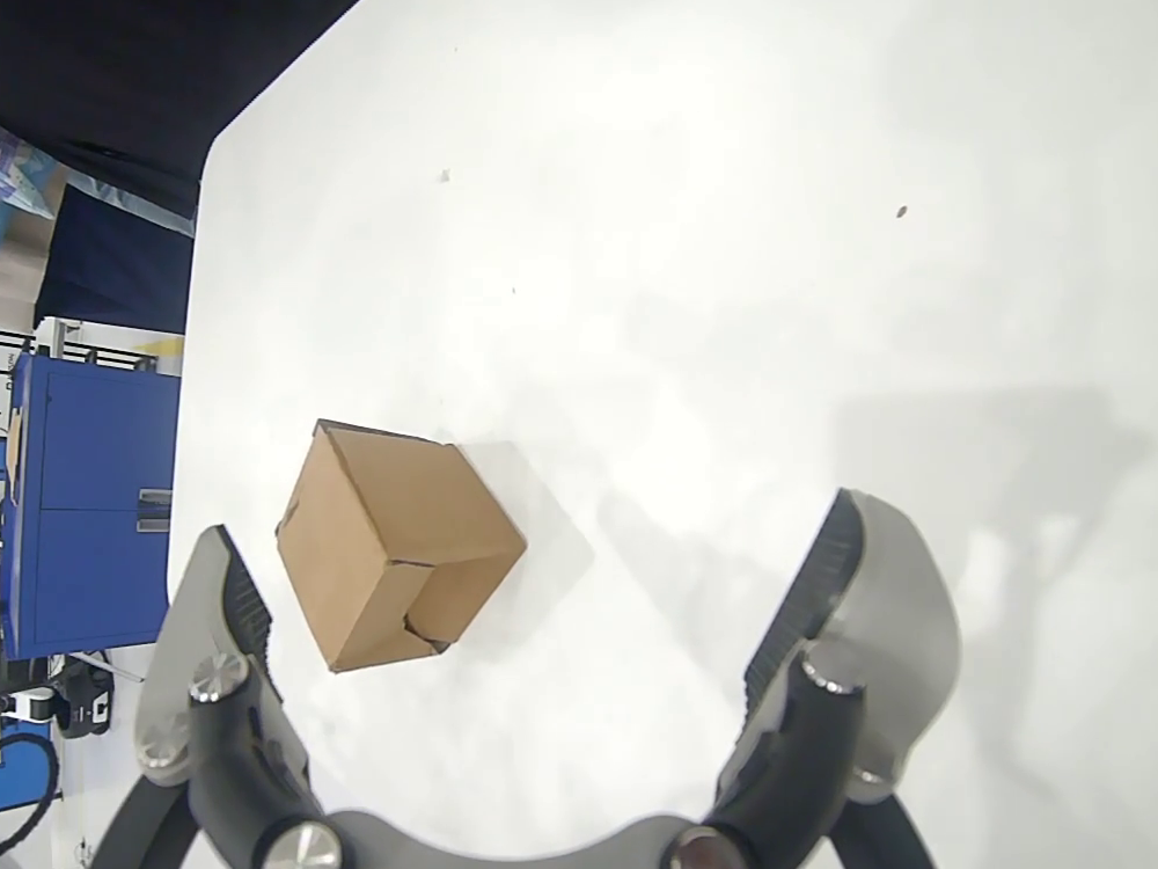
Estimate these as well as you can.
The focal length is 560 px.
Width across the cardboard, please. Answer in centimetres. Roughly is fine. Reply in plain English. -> Probably around 11 centimetres.
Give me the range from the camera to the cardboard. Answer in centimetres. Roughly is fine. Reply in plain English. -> Somewhere near 23 centimetres.
